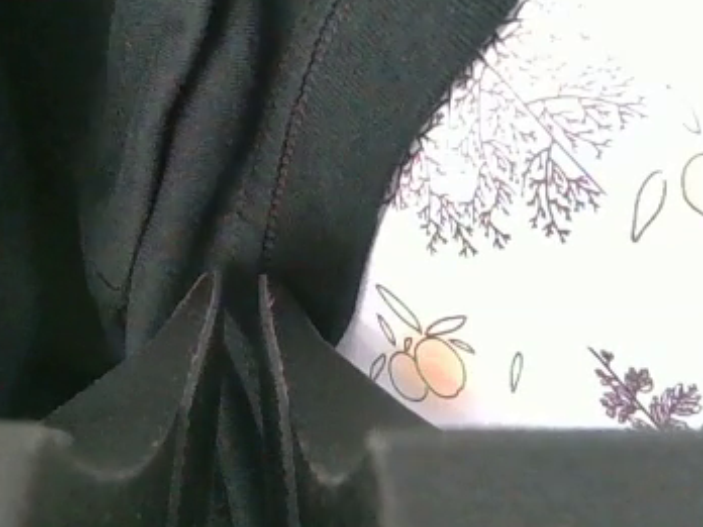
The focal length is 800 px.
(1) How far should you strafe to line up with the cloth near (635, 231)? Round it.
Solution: Right by 2 inches
